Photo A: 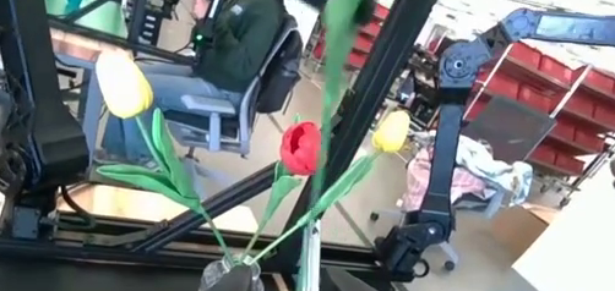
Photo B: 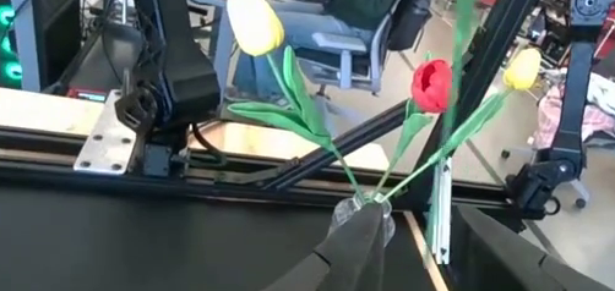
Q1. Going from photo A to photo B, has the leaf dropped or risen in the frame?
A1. risen

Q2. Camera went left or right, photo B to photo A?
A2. right

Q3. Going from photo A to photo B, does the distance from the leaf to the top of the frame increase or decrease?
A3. decrease

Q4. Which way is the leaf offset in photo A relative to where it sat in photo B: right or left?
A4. left

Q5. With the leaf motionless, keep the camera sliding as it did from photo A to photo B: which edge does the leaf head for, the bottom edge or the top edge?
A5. the top edge

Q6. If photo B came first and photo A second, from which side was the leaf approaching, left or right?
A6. right

